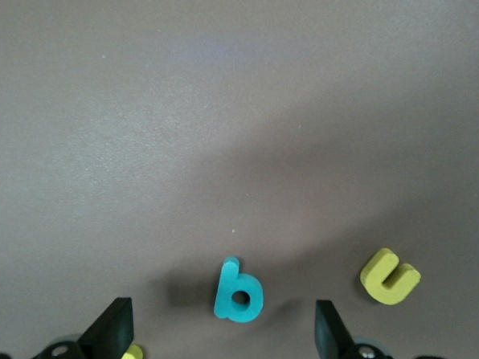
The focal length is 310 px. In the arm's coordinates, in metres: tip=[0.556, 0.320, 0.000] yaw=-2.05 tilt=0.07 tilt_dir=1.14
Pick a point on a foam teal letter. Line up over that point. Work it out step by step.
Foam teal letter: pixel (233, 281)
Spot straight below the gripper: (226, 307)
Error right in the picture: about 0.004 m
Error up in the picture: about 0.014 m
Picture right, in the arm's axes = (cos(yaw), sin(yaw)) = (cos(-2.05), sin(-2.05)) = (-0.461, -0.887)
Picture up, in the arm's axes = (-sin(yaw), cos(yaw)) = (0.887, -0.461)
Move = error right * picture right + error up * picture up = 0.004 * (-0.461, -0.887) + 0.014 * (0.887, -0.461) = (0.011, -0.010) m
Goal = tip + move = (0.556, 0.320) + (0.011, -0.010) = (0.567, 0.310) m
Length of the move = sqrt(0.011^2 + (-0.010)^2) = 0.015 m
Lined up before moving (within 0.02 m)? 0.015 < 0.02, so yes
